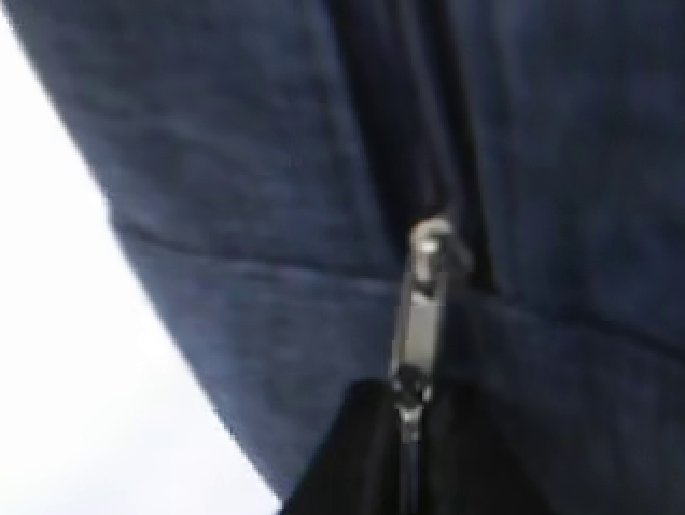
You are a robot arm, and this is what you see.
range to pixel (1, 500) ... 22.7 centimetres.
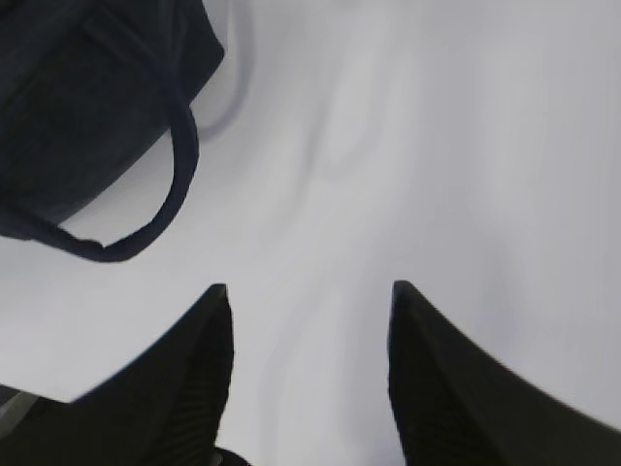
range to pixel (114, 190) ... 40.7 centimetres.
